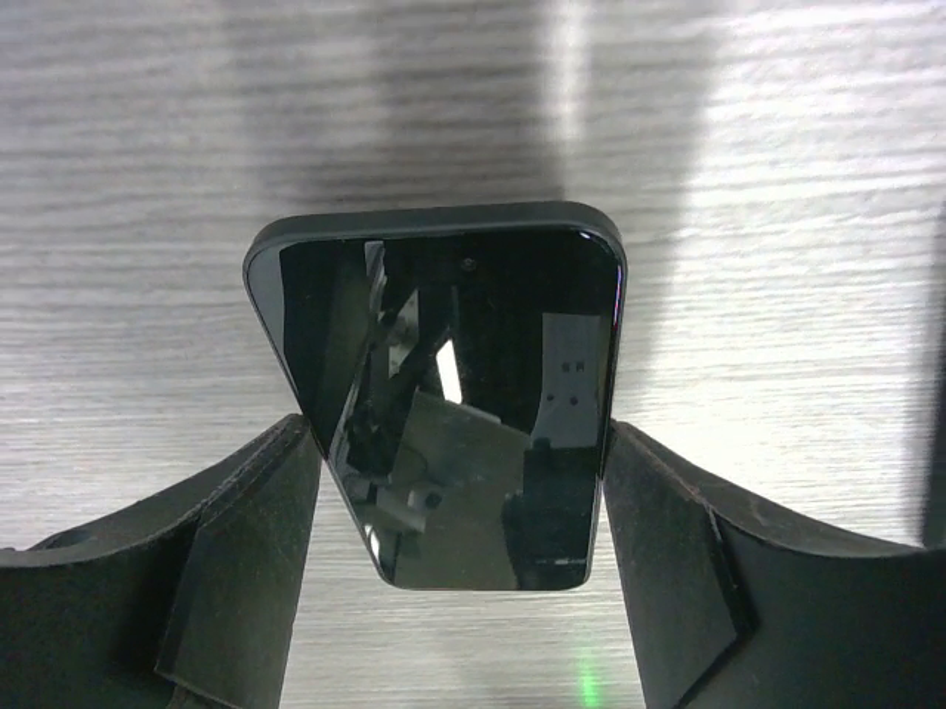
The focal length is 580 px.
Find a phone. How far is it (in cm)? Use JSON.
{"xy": [445, 338], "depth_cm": 11.3}
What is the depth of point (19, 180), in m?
0.115
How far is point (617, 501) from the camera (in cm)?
13.2
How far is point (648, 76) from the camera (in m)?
0.102
